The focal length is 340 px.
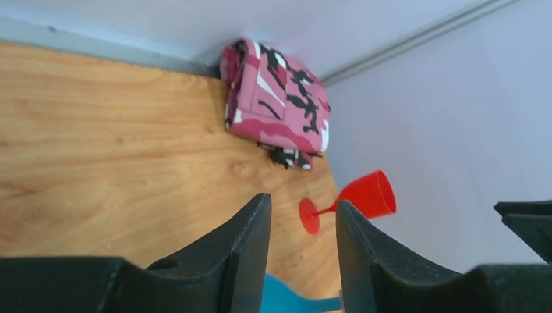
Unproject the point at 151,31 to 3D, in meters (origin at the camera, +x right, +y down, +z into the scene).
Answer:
(-0.157, -0.159, 0.442)

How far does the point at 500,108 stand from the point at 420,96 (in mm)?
172

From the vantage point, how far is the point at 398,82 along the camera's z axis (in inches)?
31.61

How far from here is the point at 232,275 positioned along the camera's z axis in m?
0.072

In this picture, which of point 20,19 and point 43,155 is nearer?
point 43,155

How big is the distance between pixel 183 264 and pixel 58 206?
29.2cm

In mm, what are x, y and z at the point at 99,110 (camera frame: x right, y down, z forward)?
(-186, -49, 370)

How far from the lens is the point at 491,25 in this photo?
2.271ft

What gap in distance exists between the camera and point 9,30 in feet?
1.100

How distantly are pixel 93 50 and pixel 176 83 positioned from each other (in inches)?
4.31

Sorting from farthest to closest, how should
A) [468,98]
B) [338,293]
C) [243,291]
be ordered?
[468,98] > [338,293] > [243,291]

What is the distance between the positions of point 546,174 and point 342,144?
1.514 ft

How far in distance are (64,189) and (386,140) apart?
0.700m

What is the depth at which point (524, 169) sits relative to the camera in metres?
0.689

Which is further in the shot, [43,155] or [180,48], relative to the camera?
[180,48]

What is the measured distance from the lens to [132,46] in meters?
0.452

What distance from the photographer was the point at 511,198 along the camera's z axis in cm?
70.4

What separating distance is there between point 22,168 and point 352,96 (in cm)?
72.0

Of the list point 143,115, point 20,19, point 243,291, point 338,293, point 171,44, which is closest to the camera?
point 243,291

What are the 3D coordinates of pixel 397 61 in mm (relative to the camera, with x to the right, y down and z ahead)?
(296, -232, 799)

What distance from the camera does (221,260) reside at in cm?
7.6

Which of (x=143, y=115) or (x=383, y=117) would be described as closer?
(x=143, y=115)

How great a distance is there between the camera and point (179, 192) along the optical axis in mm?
424
